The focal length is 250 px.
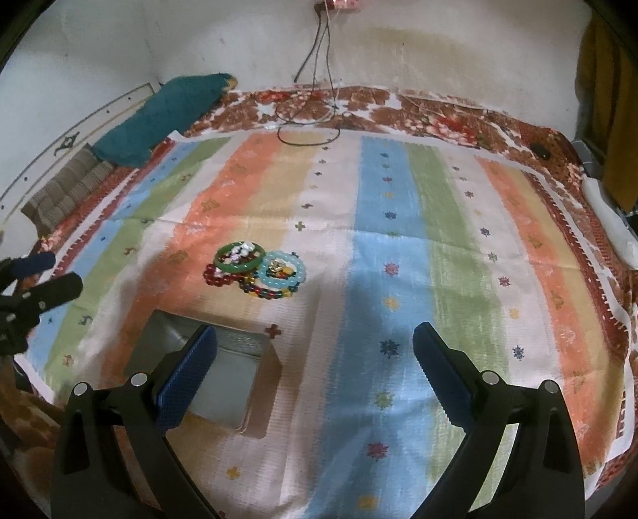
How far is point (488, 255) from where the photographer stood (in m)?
0.344

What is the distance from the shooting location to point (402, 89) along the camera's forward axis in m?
0.772

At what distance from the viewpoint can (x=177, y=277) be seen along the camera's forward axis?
331 mm

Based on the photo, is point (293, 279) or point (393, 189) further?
point (393, 189)

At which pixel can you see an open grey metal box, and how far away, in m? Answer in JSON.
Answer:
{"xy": [223, 384], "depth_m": 0.231}

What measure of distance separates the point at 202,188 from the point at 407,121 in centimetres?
66.1

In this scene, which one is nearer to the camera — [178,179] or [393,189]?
[393,189]

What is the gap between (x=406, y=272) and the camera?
0.330 m

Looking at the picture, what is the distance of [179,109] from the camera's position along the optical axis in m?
0.715

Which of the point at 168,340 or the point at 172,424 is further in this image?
the point at 168,340

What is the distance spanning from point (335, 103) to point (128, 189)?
2.424ft

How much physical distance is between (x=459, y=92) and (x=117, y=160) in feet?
4.422

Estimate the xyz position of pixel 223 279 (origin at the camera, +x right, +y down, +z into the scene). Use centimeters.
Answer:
(-13.3, 2.7, 32.8)

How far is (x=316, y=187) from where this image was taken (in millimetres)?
460

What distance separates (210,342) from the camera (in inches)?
4.03

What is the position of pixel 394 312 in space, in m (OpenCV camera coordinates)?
(0.092, 0.064, 0.289)

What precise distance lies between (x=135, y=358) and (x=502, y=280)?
0.495 meters

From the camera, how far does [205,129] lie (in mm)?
739
